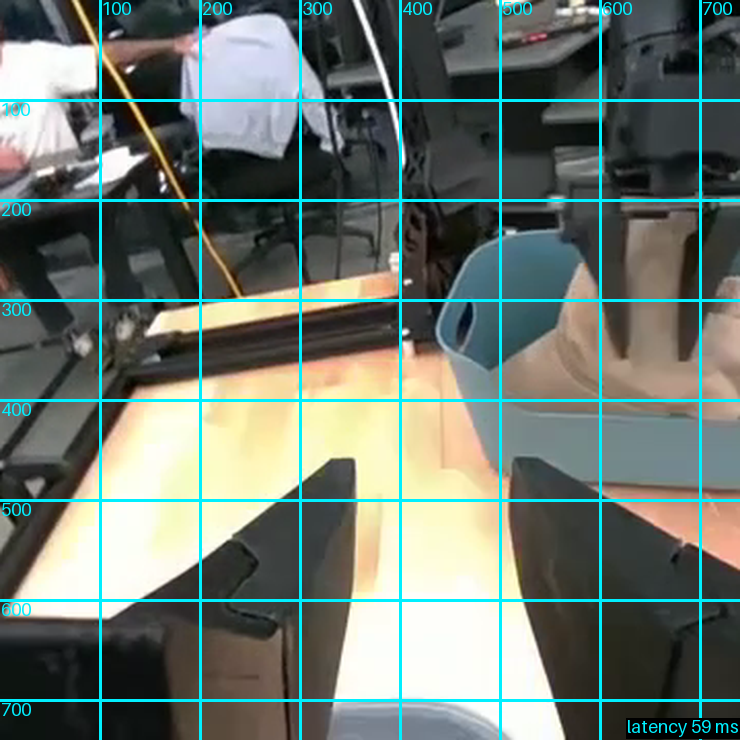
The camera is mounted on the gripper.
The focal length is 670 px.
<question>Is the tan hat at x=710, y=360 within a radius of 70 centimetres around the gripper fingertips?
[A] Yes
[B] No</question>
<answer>A</answer>
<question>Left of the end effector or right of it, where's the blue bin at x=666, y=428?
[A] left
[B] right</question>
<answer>B</answer>
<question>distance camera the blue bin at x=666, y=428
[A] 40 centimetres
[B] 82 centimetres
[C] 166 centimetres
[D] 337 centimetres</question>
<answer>A</answer>
